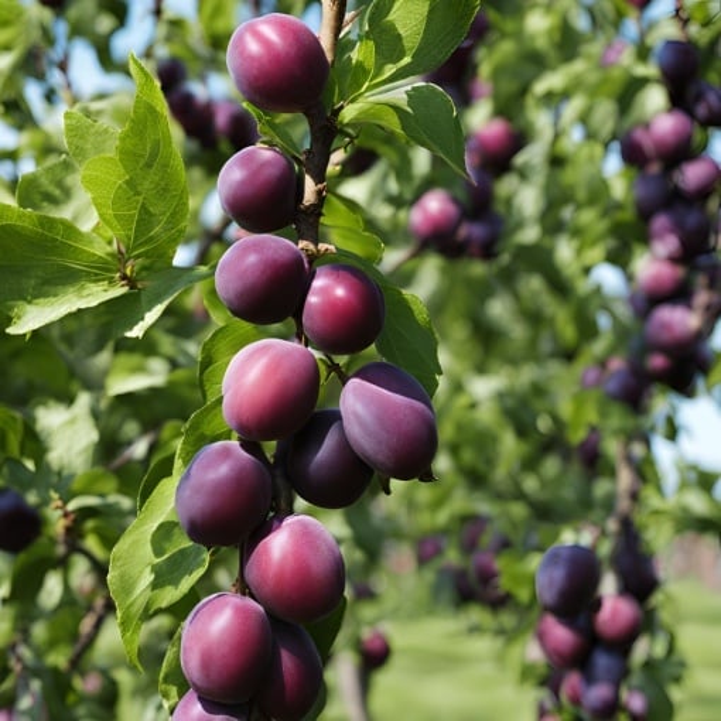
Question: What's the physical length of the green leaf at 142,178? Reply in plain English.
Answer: 84 millimetres, roughly.

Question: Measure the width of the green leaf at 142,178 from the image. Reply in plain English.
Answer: Around 43 millimetres, I'd say.

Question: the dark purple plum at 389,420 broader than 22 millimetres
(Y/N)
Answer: Y.

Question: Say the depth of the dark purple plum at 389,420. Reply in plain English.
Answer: Somewhere near 620 millimetres.

